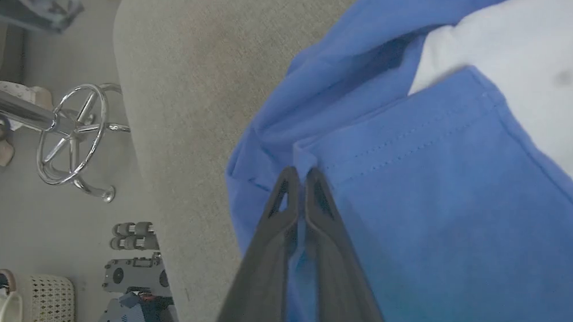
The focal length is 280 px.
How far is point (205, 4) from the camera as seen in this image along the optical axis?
233mm

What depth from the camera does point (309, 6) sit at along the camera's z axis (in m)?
0.187

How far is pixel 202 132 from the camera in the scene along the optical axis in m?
0.203

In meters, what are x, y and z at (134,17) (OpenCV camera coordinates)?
(-0.153, -0.144, 0.275)

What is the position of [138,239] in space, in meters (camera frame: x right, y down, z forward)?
(-0.234, 0.126, 0.453)

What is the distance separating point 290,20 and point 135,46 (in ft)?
0.534

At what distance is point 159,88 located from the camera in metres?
0.234

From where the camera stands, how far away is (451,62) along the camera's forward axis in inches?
4.40

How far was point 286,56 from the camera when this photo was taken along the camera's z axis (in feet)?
0.594

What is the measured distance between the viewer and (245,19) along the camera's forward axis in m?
0.210

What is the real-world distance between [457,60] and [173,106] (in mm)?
194

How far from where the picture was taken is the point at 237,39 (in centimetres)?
20.8

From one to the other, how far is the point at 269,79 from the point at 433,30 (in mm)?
101

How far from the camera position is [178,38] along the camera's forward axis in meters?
0.237

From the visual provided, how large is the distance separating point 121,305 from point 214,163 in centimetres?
42.4

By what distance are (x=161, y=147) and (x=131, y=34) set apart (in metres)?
0.135

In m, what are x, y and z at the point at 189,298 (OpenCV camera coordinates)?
(-0.061, 0.088, 0.183)
